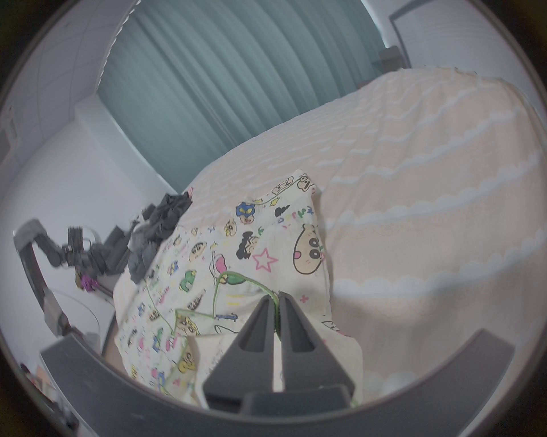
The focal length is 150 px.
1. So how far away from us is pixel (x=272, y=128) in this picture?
roughly 39.4 inches
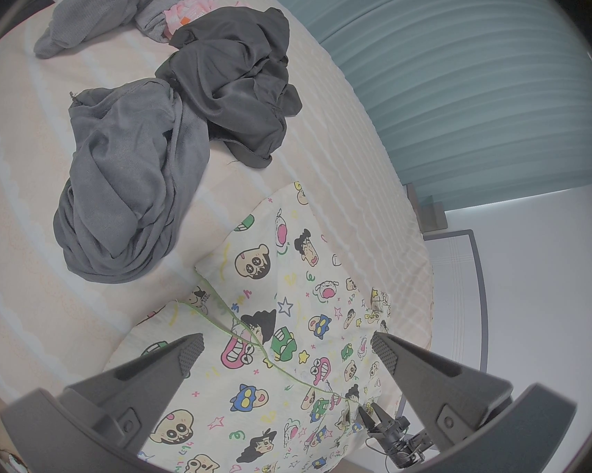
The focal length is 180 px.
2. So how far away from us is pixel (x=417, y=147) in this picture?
roughly 46.2 inches
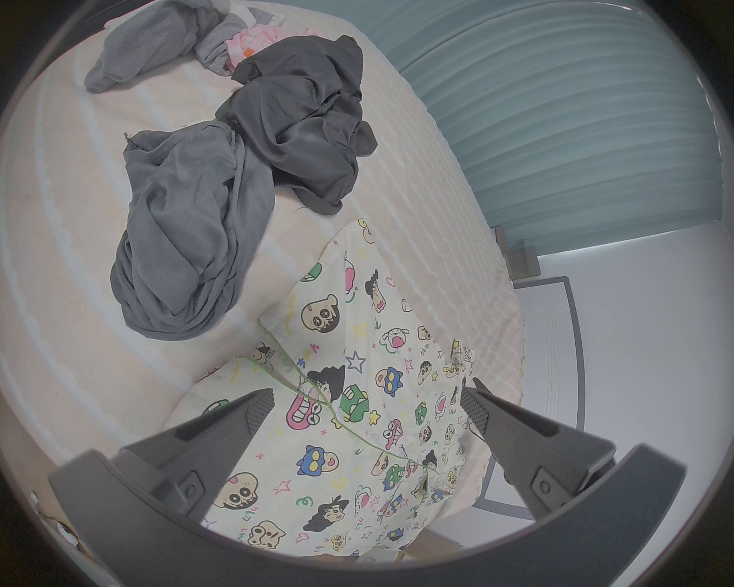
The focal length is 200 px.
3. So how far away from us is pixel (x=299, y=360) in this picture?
roughly 7.6 inches
